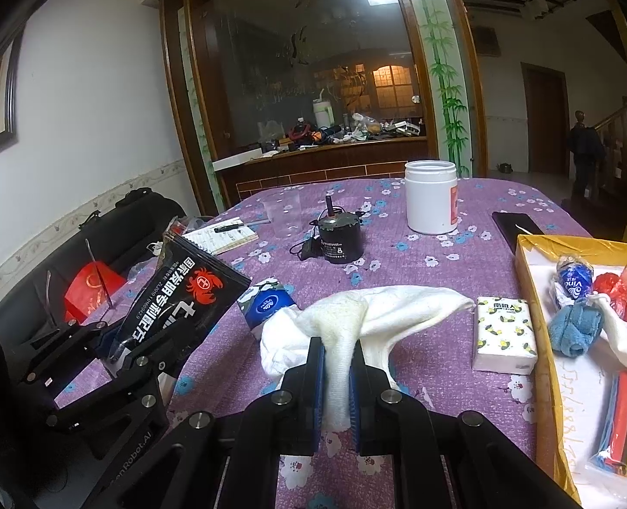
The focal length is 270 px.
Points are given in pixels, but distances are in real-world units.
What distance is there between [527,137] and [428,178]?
4.78 m

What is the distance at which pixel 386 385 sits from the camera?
8.1cm

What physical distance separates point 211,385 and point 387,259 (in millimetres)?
256

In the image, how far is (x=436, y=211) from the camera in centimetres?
36.5

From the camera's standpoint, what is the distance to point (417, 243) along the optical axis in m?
0.37

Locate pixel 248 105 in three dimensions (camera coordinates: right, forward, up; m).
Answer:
(-0.415, 1.447, 0.933)

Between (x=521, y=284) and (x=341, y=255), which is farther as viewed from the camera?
(x=341, y=255)

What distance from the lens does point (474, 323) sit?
206 millimetres

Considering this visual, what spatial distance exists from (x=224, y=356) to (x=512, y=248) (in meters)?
0.39

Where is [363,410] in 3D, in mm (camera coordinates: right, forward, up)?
(15, 70, -47)

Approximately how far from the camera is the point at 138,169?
142.0 cm

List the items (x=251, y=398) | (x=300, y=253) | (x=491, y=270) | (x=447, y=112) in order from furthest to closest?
1. (x=447, y=112)
2. (x=300, y=253)
3. (x=491, y=270)
4. (x=251, y=398)

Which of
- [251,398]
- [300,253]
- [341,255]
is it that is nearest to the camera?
[251,398]

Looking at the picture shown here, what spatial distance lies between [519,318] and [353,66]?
1.42m

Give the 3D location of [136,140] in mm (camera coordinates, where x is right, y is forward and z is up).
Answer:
(-1179, 1368, 780)

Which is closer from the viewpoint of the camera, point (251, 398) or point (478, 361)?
point (478, 361)

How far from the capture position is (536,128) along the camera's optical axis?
2945 millimetres

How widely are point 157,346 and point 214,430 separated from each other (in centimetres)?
8.2

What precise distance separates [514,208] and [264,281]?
495 mm

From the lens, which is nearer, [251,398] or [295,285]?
[251,398]

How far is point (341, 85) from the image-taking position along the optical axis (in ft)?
3.98

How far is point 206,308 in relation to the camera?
161 millimetres

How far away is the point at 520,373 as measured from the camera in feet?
0.47
